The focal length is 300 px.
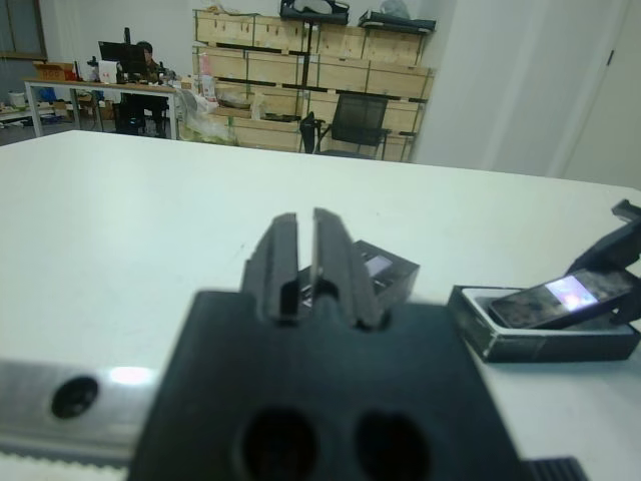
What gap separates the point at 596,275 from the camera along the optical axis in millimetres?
188

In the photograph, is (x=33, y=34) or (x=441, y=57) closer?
(x=441, y=57)

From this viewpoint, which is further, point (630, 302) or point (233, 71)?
point (233, 71)

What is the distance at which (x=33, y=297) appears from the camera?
0.199 metres

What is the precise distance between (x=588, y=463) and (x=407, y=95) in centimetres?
347.9

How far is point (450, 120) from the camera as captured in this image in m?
2.921

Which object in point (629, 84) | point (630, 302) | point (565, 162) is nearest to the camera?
point (630, 302)

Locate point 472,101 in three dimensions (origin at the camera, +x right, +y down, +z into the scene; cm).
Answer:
(160.1, -135.4, 282.7)

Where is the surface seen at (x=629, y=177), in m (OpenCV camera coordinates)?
(2.611, -0.521, 2.281)

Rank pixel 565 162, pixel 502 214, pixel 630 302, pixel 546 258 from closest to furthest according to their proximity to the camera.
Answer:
pixel 630 302 → pixel 546 258 → pixel 502 214 → pixel 565 162

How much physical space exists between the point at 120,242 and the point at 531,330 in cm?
32.7

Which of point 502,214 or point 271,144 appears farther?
point 271,144

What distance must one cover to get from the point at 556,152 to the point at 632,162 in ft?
2.237

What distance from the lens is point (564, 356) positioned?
0.180 meters

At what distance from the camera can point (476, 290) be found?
0.209m

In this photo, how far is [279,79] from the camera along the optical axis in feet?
10.140

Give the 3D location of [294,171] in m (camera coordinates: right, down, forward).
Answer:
(-0.020, -0.132, 0.550)

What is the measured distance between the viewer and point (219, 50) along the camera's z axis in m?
3.022

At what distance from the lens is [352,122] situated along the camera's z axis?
298.7 centimetres

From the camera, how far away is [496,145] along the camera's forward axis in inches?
115.50

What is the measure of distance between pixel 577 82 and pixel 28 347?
12.877 ft

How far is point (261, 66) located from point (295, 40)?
42.3 cm

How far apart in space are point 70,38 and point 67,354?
195.00 inches
